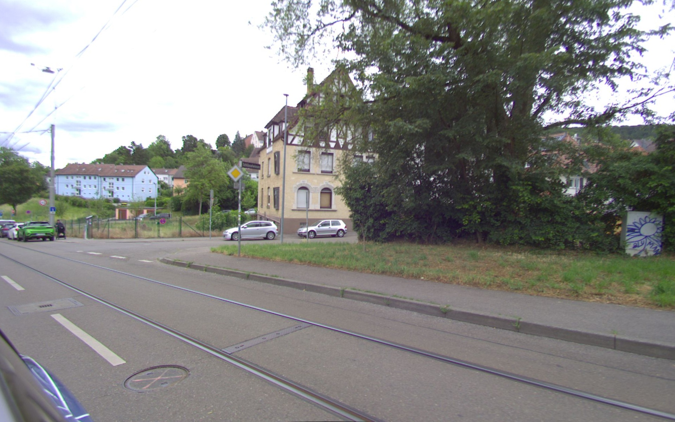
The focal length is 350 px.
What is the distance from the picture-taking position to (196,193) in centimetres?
6906

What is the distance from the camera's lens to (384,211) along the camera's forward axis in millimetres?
13287

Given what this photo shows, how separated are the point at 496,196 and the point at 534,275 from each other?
4112mm

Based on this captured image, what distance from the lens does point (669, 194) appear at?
898cm

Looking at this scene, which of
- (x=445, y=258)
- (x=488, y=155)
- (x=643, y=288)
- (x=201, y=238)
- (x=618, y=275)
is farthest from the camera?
(x=201, y=238)

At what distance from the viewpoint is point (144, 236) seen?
1085 inches

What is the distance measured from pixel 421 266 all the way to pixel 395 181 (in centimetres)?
498

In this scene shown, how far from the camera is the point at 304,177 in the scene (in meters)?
31.1

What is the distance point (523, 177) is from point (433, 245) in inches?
138

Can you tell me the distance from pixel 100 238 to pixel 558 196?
29.1m

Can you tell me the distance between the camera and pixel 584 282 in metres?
6.20

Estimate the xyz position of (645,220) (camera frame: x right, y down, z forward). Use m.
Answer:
(8.34, 0.27, 9.35)

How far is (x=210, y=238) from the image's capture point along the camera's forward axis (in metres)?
27.3

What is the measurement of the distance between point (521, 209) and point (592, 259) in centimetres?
266

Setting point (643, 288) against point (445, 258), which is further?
point (445, 258)

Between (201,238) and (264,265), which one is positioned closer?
(264,265)

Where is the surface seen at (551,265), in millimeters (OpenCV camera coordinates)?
(4788, 1192, 7681)

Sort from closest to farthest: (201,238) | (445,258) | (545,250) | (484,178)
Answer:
1. (445,258)
2. (545,250)
3. (484,178)
4. (201,238)

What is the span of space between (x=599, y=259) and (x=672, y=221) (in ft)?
7.90

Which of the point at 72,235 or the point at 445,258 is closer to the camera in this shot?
the point at 445,258

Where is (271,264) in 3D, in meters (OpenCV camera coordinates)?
(-1.78, 1.55, 10.27)

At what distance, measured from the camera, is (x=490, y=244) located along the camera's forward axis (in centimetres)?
1111

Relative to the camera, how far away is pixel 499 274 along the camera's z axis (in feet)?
23.6
